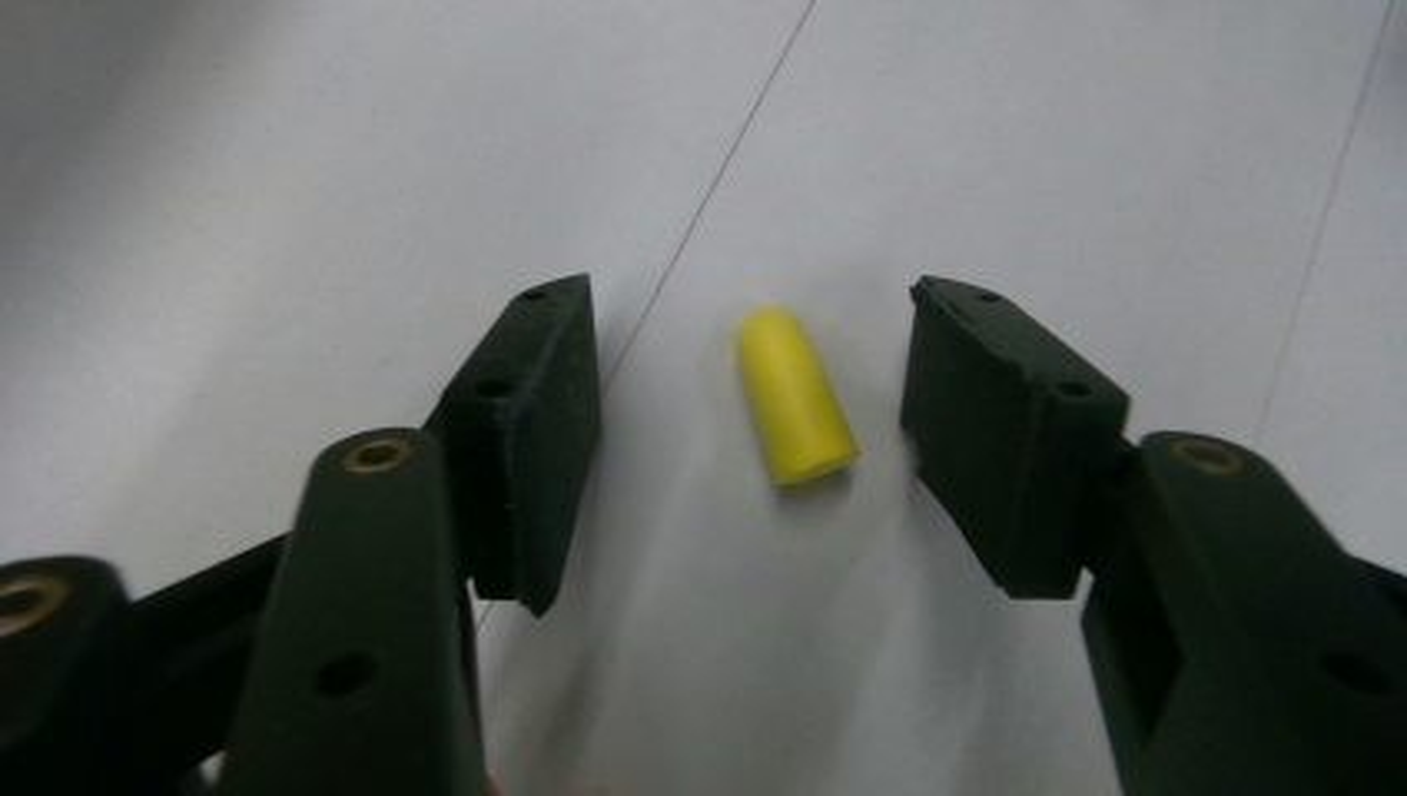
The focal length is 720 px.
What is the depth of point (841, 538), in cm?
10.4
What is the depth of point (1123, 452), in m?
0.07
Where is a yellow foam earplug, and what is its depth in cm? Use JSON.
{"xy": [808, 439], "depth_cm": 9.6}
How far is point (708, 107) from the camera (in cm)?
12.0
